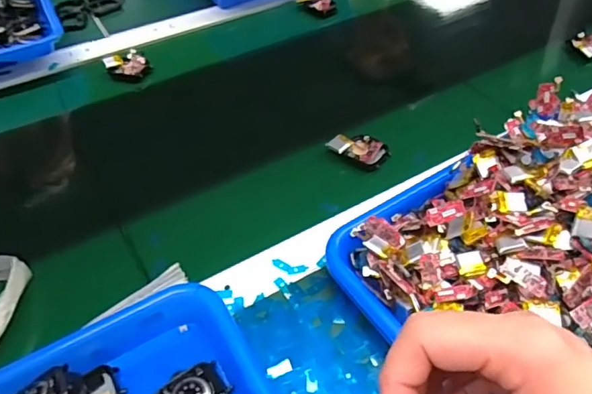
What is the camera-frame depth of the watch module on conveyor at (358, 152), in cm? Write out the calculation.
Opposite edges: (336, 135), (384, 161)
Real size parallel to the image plane: about 5.6 cm
Size in pixels = sqrt((384 - 336)^2 + (161 - 135)^2) = 55 px
Focal length: about 510 px
Distance = focal length * real size / size in pixels = 510 * 5.6 / 55 = 51.9 cm
